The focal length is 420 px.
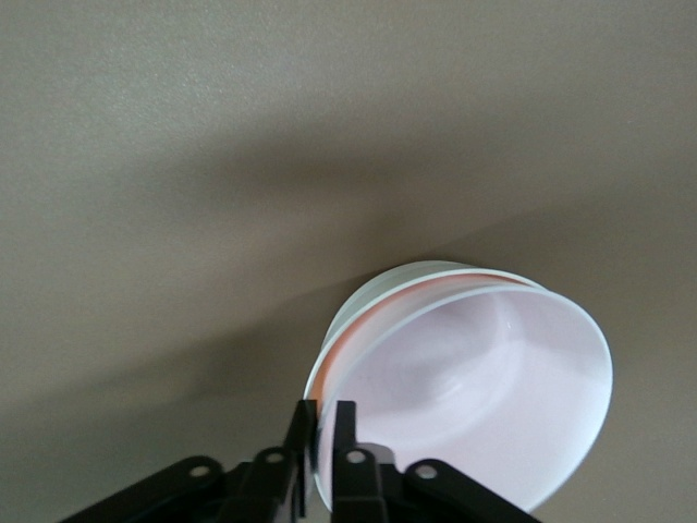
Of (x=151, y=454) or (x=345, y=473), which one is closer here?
(x=345, y=473)

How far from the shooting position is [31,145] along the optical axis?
156 millimetres

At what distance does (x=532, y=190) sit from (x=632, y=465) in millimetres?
209

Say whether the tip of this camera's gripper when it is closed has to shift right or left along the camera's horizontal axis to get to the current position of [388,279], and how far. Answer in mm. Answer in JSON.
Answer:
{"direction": "right", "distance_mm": 26}

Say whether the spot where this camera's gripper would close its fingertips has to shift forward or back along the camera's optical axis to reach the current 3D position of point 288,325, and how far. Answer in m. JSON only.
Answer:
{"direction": "forward", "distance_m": 0.034}

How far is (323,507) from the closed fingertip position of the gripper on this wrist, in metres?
0.105

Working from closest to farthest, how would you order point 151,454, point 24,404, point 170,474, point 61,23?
1. point 170,474
2. point 61,23
3. point 24,404
4. point 151,454

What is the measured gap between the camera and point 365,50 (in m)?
0.165

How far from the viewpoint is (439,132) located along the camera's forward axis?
0.180 m

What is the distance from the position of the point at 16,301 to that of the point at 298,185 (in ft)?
0.413

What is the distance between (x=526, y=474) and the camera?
0.187 m

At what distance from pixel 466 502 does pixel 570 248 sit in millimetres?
156

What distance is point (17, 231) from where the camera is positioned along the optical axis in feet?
0.540

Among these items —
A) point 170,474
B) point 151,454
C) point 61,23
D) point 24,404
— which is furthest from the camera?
point 151,454

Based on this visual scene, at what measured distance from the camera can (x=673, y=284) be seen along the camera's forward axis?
23.1 cm

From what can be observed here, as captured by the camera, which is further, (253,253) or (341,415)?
(253,253)

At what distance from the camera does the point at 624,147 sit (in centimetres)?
19.9

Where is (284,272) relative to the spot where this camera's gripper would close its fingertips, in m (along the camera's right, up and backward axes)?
(-0.020, 0.059, -0.024)

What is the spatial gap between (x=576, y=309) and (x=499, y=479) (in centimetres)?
8.6

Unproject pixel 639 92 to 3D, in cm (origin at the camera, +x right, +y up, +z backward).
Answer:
(13.2, 8.0, -19.1)

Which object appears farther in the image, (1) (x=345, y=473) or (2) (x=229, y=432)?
(2) (x=229, y=432)

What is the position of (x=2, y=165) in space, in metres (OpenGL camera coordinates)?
(-0.130, 0.038, -0.156)

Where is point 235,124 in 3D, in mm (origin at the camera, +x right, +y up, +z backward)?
(-46, 56, -165)

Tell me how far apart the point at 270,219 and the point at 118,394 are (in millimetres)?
109

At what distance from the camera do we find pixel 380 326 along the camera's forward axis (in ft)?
0.511

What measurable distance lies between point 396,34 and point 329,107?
0.038 meters

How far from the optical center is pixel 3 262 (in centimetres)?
16.7
